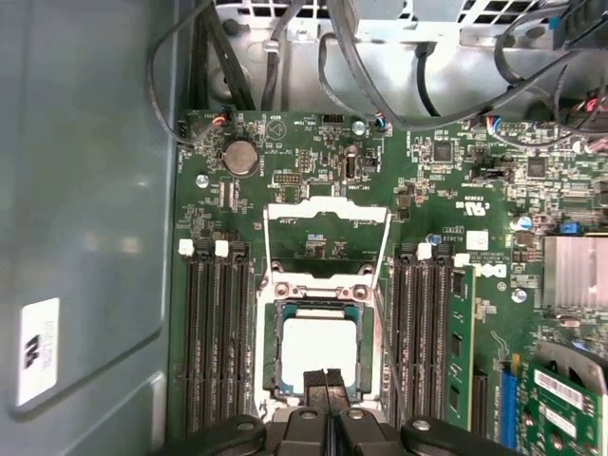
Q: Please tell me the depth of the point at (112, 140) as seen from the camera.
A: 15.9 centimetres
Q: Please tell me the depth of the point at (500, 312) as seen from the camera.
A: 22.7 centimetres
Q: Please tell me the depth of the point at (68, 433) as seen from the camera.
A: 13.6 centimetres
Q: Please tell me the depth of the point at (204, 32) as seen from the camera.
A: 24.3 centimetres
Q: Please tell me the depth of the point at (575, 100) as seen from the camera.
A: 23.5 centimetres
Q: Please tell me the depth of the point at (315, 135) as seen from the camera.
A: 23.0 centimetres
